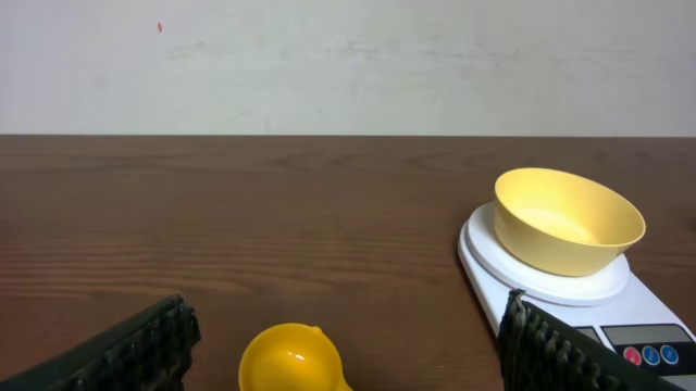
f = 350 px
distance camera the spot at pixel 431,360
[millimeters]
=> 263 millimeters
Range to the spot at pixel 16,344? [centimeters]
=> 25.7 centimeters
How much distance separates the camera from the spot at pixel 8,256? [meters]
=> 0.331 meters
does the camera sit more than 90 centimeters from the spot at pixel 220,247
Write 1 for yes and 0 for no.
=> 0
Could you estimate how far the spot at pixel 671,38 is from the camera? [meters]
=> 0.579 meters
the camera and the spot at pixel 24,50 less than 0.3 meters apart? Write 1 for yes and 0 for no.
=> 0
